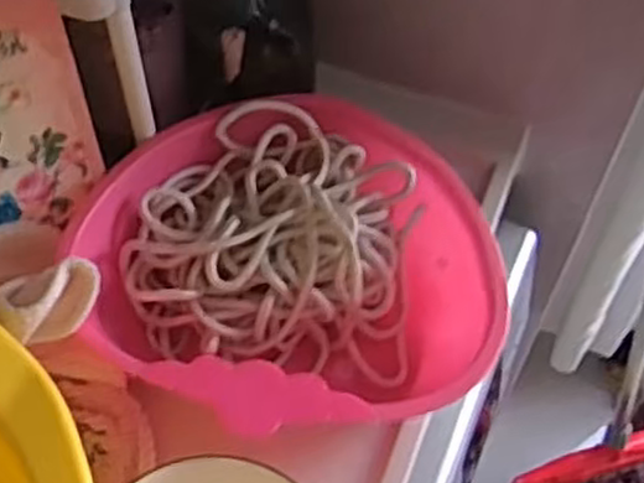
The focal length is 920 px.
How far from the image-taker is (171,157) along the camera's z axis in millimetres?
636

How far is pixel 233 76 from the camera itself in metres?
0.659

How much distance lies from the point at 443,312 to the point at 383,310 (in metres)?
0.041

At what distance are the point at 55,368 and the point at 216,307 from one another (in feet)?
0.368

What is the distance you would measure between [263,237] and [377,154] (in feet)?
0.346

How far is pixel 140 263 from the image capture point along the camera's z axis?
0.617 m

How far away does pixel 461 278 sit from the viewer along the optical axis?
621mm

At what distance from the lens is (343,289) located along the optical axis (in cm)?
61.1

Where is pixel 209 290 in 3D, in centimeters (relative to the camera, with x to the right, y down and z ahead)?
(-7.5, 3.3, 60.2)

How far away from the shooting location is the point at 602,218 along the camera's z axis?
1.366m

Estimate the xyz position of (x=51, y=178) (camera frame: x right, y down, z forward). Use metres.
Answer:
(-0.181, -0.041, 0.603)

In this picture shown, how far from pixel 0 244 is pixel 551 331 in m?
1.133

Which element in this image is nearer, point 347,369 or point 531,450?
point 347,369

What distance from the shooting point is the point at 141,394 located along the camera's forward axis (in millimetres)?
591

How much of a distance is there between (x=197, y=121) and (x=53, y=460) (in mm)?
308

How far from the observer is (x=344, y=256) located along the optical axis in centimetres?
60.8

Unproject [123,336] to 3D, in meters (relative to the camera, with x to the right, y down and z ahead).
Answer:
(-0.135, 0.064, 0.611)

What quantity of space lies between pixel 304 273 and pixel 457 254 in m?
0.110

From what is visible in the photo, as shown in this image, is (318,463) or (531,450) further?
(531,450)

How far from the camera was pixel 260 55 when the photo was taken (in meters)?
0.646
